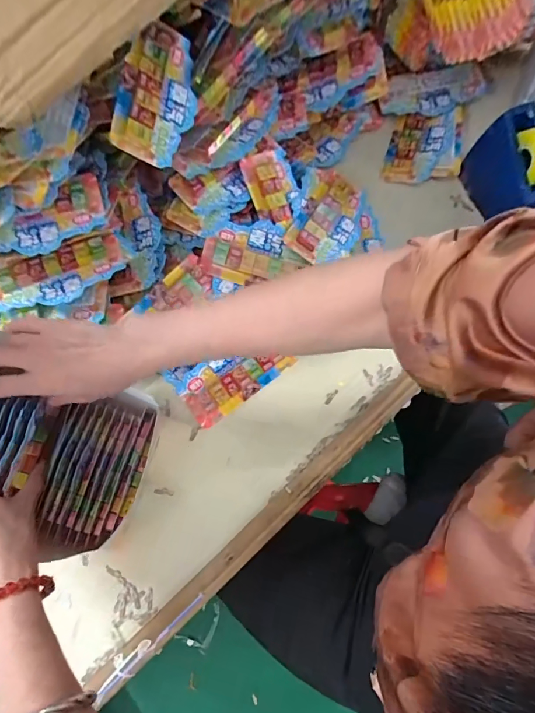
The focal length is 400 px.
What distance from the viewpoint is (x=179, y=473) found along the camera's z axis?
1.436ft

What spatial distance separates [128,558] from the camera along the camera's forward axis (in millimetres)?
389

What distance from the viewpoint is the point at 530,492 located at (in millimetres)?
219

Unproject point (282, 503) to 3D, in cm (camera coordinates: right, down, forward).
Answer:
(1.4, 16.9, 41.9)

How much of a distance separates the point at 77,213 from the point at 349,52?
1.298ft

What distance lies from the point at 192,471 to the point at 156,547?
94 mm

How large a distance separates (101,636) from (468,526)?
1.213 ft

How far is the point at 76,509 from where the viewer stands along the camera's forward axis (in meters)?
0.36

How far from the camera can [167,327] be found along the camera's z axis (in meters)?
0.32

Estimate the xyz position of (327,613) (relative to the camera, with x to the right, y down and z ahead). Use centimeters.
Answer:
(7.5, 32.7, 44.7)

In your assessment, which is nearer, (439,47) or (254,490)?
(254,490)

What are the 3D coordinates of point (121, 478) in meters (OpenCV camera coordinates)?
(-0.155, 0.132, 0.388)

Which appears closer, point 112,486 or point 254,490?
point 112,486

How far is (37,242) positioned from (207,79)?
0.912 feet

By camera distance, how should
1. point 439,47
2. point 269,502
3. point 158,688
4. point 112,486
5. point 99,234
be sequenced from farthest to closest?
point 158,688 > point 439,47 > point 99,234 > point 269,502 > point 112,486

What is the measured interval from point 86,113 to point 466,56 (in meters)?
0.44

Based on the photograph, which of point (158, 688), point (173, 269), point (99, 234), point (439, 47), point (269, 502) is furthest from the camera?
point (158, 688)

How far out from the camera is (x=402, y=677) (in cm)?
20.8

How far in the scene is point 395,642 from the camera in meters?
0.25

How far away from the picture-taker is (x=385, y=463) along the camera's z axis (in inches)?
41.74

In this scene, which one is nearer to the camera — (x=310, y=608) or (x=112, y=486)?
(x=112, y=486)

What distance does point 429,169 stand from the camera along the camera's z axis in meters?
0.63

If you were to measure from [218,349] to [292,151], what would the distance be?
1.232 feet
